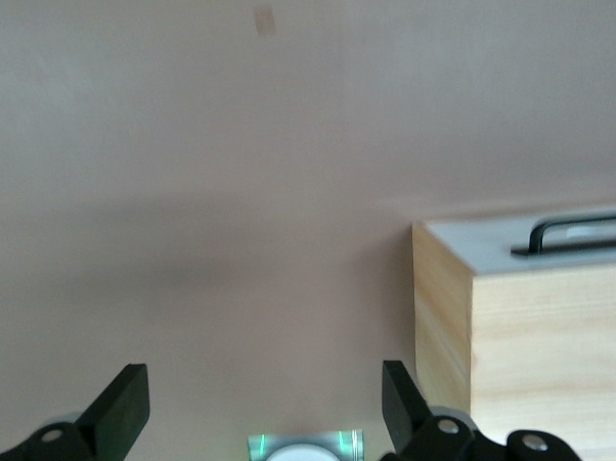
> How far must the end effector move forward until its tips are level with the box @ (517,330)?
8.1 in.
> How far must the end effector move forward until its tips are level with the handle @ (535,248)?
9.4 in.
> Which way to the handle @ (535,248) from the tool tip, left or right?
Right.
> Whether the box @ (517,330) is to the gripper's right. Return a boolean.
True
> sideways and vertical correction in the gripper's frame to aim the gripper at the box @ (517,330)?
Right by 8.8 in / down by 2.4 in.
